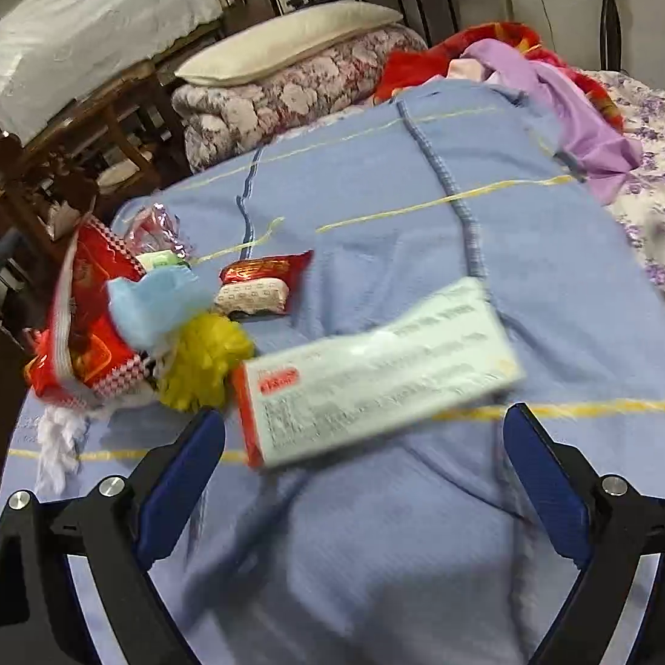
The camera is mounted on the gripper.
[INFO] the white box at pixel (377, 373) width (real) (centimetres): 4.1
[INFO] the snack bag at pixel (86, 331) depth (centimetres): 13.1
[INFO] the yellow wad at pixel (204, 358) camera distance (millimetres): 158
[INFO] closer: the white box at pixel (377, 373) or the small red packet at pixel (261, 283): white box
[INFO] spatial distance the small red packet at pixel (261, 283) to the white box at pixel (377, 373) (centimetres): 8.8
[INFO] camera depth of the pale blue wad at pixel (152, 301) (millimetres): 132
